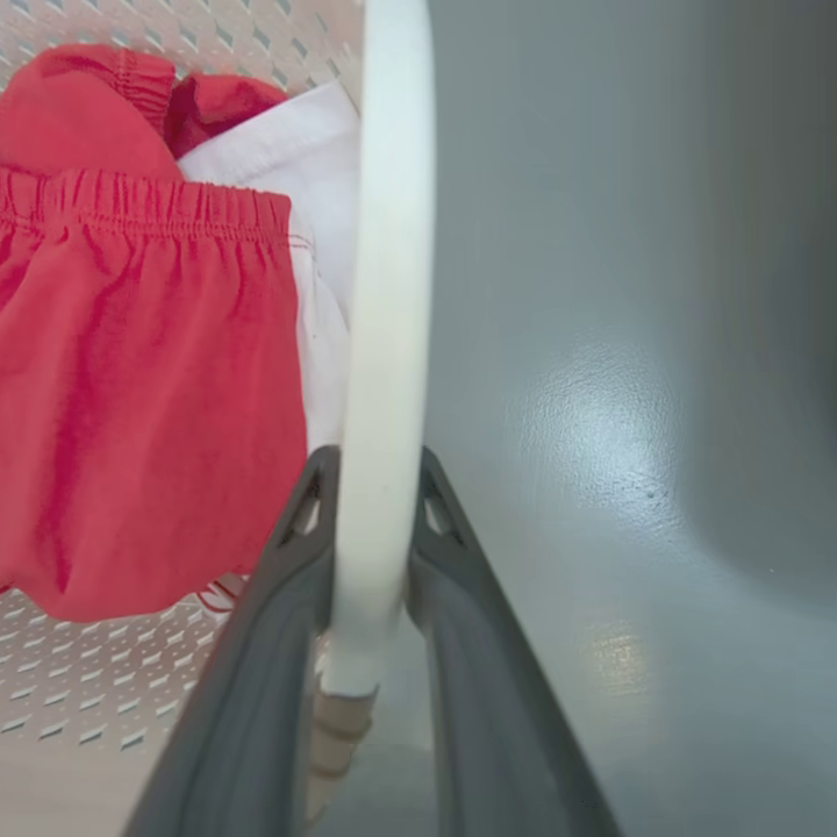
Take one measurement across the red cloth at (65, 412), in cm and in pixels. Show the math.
Actual size ≈ 17.0 cm
Endpoints: (55, 617), (83, 48)
Size in the image = √((83 − 55)² + (617 − 48)²) = 570 px
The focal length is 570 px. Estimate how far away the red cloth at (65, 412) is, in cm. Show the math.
Depth = focal length × actual size / size in the image = 570 × 17.0 / 570 = 17.0 cm
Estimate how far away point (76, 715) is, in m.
0.160
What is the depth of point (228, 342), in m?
0.160
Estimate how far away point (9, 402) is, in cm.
16.2
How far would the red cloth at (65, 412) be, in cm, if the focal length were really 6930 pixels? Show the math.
Depth = focal length × actual size / size in the image = 6930 × 17.0 / 570 = 206.7 cm
